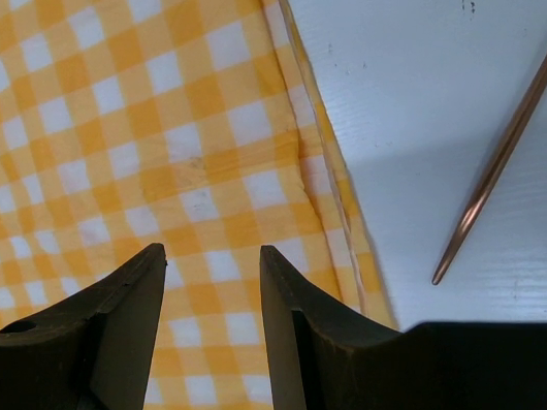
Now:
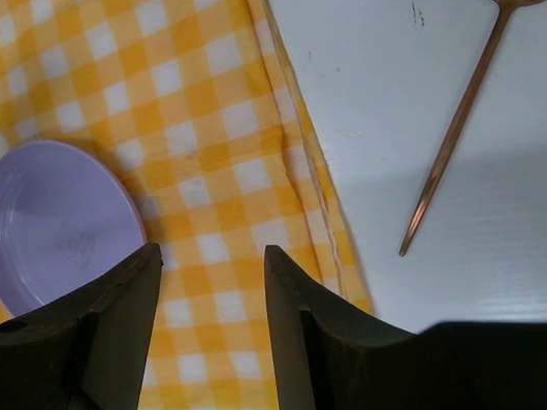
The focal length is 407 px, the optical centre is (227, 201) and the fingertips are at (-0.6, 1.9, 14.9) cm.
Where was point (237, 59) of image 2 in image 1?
[245, 51]
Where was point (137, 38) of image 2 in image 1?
[128, 26]
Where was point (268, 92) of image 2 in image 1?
[282, 91]
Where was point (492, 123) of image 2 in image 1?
out of view
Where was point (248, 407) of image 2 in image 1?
out of view
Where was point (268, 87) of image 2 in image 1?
[282, 85]
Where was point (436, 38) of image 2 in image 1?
[488, 28]
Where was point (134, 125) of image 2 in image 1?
[129, 127]
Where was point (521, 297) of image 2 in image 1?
out of view
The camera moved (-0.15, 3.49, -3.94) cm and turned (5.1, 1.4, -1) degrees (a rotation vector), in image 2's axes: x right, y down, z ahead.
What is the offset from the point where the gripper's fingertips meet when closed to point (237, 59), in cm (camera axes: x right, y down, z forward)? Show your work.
In image 1: (245, 51)
Lens distortion: small
Without the rotation = (245, 51) rotated by (-5.1, -1.4, 1) degrees = (237, 91)
Shift in y = 91 - 59 = 32 px
Pixels from centre = 91 - 201 = -110 px
Depth = (focal length * move down - pixels from centre * move ahead) / shift = (407 * 3.49 - (-110) * (-3.94)) / 32 = (1420.43 - 433.4) / 32 = 987.03 / 32 = 30.8 cm
Right of the camera = (x - centre x) * depth / focal length = (237 - 227) * 30.8 / 407 = 0.8 cm
Down from the camera = (y - centre y) * depth / focal length = (59 - 201) * 30.8 / 407 = -10.7 cm
Offset = (right, down, depth) - fingertips = (0.8, -10.7, 30.8) - (-0.6, 1.9, 14.9) = (1.4, -12.6, 15.9) cm
Is that point where the fingertips would close? no
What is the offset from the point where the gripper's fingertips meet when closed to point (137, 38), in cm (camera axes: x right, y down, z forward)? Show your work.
In image 1: (128, 26)
Lens distortion: small
Without the rotation = (128, 26) rotated by (-5.1, -1.4, 1) degrees = (124, 65)
Shift in y = 65 - 38 = 27 px
Pixels from centre = 65 - 201 = -136 px
Depth = (focal length * move down - pixels from centre * move ahead) / shift = (407 * 3.49 - (-136) * (-3.94)) / 27 = (1420.43 - 535.84) / 27 = 884.59 / 27 = 32.8 cm
Right of the camera = (x - centre x) * depth / focal length = (137 - 227) * 32.8 / 407 = -7.3 cm
Down from the camera = (y - centre y) * depth / focal length = (38 - 201) * 32.8 / 407 = -13.1 cm
Offset = (right, down, depth) - fingertips = (-7.3, -13.1, 32.8) - (-0.6, 1.9, 14.9) = (-6.7, -15.0, 17.9) cm
Is that point where the fingertips would close? no
